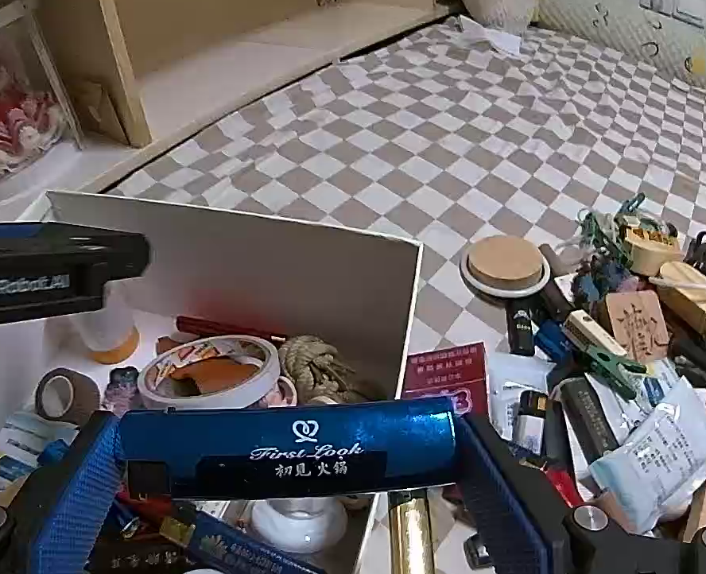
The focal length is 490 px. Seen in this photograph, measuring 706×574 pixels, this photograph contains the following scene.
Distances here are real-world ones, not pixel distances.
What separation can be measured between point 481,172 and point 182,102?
1.295ft

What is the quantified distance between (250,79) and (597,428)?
23.80 inches

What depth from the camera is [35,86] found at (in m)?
0.45

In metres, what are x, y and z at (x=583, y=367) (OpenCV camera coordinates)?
(0.170, 0.058, 0.330)

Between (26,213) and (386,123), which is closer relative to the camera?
(26,213)

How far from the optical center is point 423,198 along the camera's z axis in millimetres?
499

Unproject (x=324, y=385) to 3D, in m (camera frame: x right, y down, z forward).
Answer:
(-0.017, 0.060, 0.299)

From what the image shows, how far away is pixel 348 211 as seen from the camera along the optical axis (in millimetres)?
477

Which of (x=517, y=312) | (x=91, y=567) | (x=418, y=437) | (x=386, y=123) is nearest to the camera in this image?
(x=418, y=437)

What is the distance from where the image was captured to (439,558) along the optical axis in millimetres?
257

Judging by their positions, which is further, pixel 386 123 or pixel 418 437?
pixel 386 123

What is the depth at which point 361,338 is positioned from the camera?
0.32 metres

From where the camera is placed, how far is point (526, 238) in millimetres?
467

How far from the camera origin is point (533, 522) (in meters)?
0.07

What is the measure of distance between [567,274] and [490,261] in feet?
0.26

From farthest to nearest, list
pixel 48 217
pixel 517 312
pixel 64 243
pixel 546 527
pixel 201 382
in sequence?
1. pixel 517 312
2. pixel 48 217
3. pixel 201 382
4. pixel 64 243
5. pixel 546 527

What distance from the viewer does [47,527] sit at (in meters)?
0.06

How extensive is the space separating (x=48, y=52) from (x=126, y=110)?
0.393 feet

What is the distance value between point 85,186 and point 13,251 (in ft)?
1.36

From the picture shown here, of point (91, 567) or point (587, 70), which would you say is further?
point (587, 70)

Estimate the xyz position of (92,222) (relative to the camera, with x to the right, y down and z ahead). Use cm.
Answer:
(-17.9, -4.6, 30.5)

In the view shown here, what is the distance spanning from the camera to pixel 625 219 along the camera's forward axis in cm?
46.9

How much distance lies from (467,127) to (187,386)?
488 millimetres
